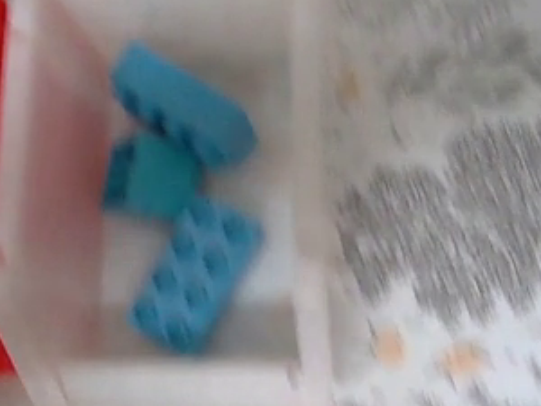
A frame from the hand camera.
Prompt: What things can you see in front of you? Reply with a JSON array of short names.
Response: ["white bin", "blue toy bricks", "teal toy brick", "patterned surface"]

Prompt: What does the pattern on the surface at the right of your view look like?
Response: It has grey, streaky brushstroke-like patches and small orange spots on a white background.

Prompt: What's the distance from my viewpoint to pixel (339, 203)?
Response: 31.1 centimeters

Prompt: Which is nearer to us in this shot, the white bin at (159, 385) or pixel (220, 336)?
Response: the white bin at (159, 385)

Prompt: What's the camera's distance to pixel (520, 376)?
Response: 27.8 centimeters

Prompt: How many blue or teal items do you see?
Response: You can see three blue or teal items.

